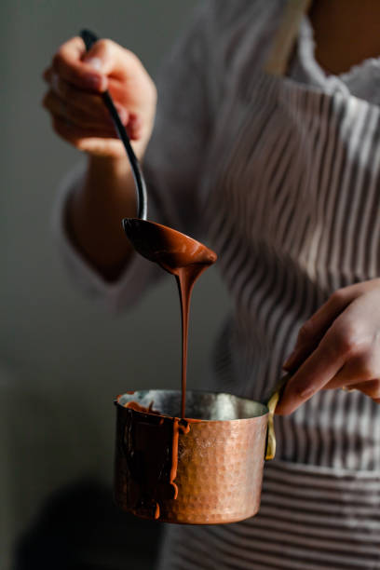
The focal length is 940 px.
Estimate depth: the spot at pixel 316,237. Answer in meters. 0.946 m
Looking at this photo, what's the depth of the copper pot at 191,455 (meters)? 0.682 m
Measure how much further back the spot at pixel 338,31 is relative to the ladle at 123,136. Answer in meters. 0.150 m
distance from camera to the spot at pixel 241,189 (meters)? 1.022 m
So is the spot at pixel 328,274 further from the camera than 0.6 m, would you say? Reply YES or NO. YES
Tell me how far it is between the ladle at 123,136 and the spot at pixel 328,274. Answer in meters. 0.255 m
